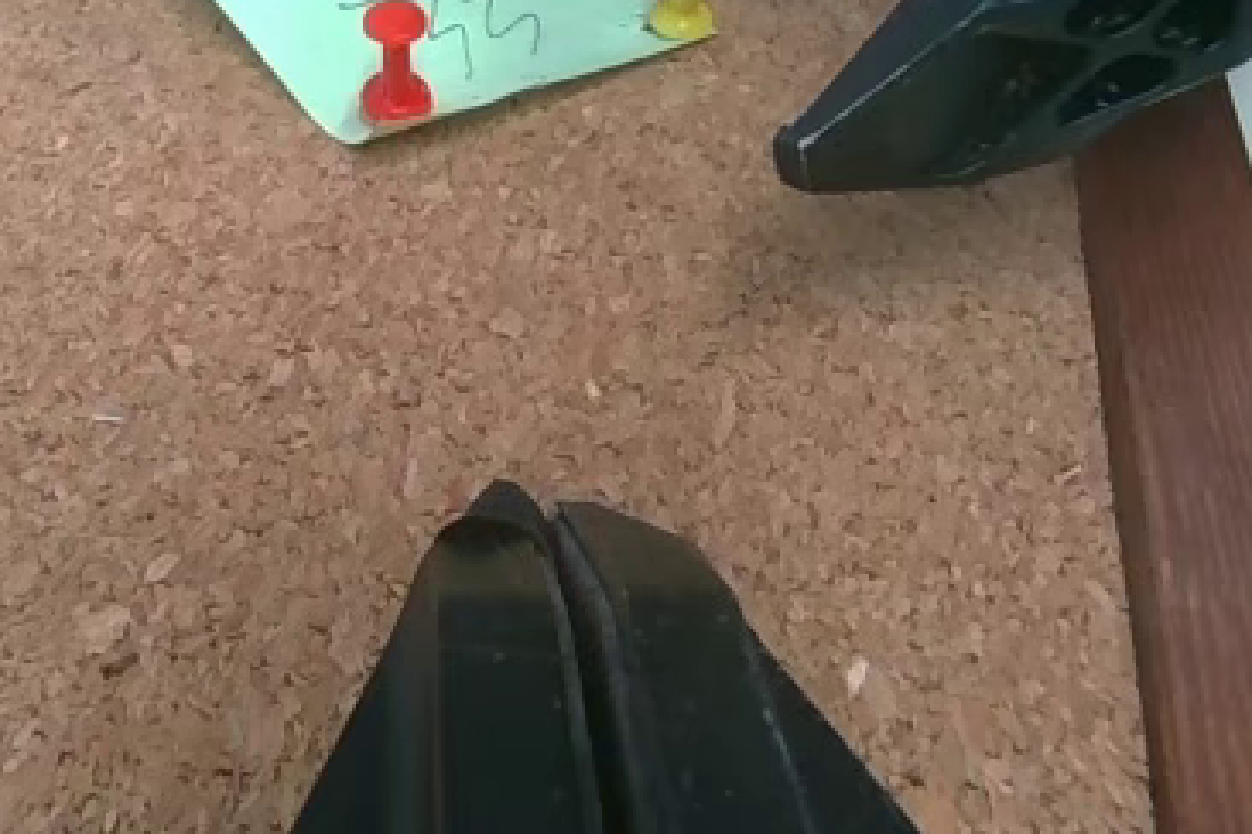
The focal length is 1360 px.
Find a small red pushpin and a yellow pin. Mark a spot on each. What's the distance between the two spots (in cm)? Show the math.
Small red pushpin: pixel (395, 97), depth ≈ 15.1 cm
Yellow pin: pixel (685, 18), depth ≈ 16.5 cm
Offset in the image plane ≈ 3.8 cm
Depth offset = 16.5 - 15.1 = 1.4 cm
Distance = √(offset in the image plane² + depth offset²) = √(3.8² + 1.4²) = 4.0 cm
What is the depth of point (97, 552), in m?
0.111
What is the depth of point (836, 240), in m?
0.140
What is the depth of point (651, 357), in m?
0.128
